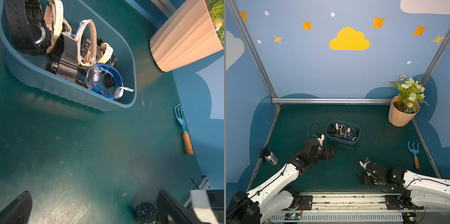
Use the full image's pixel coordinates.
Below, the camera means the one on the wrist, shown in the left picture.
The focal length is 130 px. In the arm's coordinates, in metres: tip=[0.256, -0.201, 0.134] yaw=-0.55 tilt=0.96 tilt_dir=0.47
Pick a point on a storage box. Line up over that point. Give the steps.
Storage box: at (62, 87)
Going straight down, the gripper lands at: (46, 176)
Gap right in the image ≈ -0.005 m, ignoring height (the point only appears right of the landing spot because of the viewpoint)
Gap up in the image ≈ 0.117 m
Image right, in the arm's axes = (cos(yaw), sin(yaw)) = (cos(-0.55), sin(-0.55)) = (0.853, -0.523)
Image up, in the arm's axes = (-sin(yaw), cos(yaw)) = (0.523, 0.853)
Move = gap right × image right + gap up × image up = -0.005 × (0.853, -0.523) + 0.117 × (0.523, 0.853) = (0.057, 0.102) m
Goal = tip + move = (0.256, -0.201) + (0.057, 0.102) = (0.313, -0.099) m
Distance to move = √(0.057² + 0.102²) = 0.117 m
Lined up to begin with (within 0.02 m)? 0.117 ≥ 0.02, so no
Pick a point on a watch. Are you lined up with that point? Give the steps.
Watch: at (146, 212)
Going straight down, the gripper lands at: (46, 176)
Gap right in the image ≈ 0.206 m
Gap up in the image ≈ -0.076 m
Image right, in the arm's axes = (cos(yaw), sin(yaw)) = (cos(-0.55), sin(-0.55)) = (0.853, -0.523)
Image up, in the arm's axes = (-sin(yaw), cos(yaw)) = (0.523, 0.853)
Move = gap right × image right + gap up × image up = 0.206 × (0.853, -0.523) + (-0.076) × (0.523, 0.853) = (0.136, -0.173) m
Goal = tip + move = (0.256, -0.201) + (0.136, -0.173) = (0.392, -0.374) m
Distance to move = √(0.136² + (-0.173)²) = 0.220 m
Lined up (within 0.02 m)? 0.220 ≥ 0.02, so no
